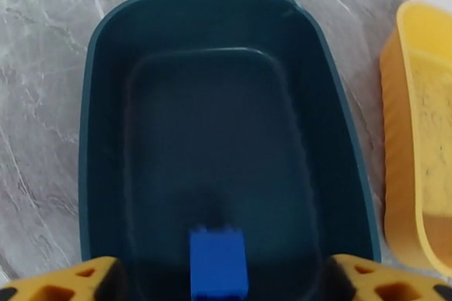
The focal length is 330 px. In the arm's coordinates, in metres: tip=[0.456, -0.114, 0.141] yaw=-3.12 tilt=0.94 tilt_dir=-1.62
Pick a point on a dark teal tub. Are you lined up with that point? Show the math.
Dark teal tub: at (90, 102)
Spot straight below the gripper: (213, 266)
Error right in the image ≈ -0.078 m
Error up in the image ≈ 0.091 m
Image right, in the arm's axes = (cos(yaw), sin(yaw)) = (cos(-3.12), sin(-3.12)) = (-1.000, -0.022)
Image up, in the arm's axes = (-sin(yaw), cos(yaw)) = (0.022, -1.000)
Move = error right × image right + error up × image up = -0.078 × (-1.000, -0.022) + 0.091 × (0.022, -1.000) = (0.080, -0.089) m
Target = tip + move = (0.456, -0.114) + (0.080, -0.089) = (0.536, -0.203) m
Length of the move = √(0.080² + (-0.089)²) = 0.120 m
Lined up (within 0.02 m)? 0.120 ≥ 0.02, so no
